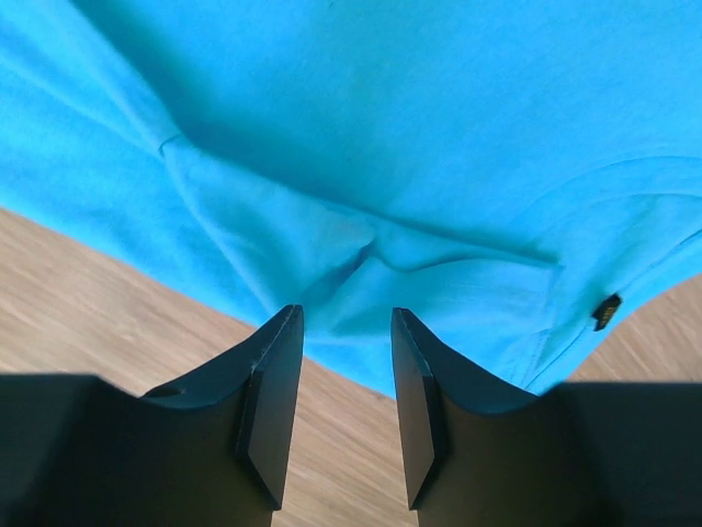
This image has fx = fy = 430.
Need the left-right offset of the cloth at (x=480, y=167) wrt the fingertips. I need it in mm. 57mm right
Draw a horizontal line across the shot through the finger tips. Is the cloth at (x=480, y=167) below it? no
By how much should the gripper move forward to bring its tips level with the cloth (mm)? around 67mm
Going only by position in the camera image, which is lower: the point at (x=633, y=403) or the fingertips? the point at (x=633, y=403)
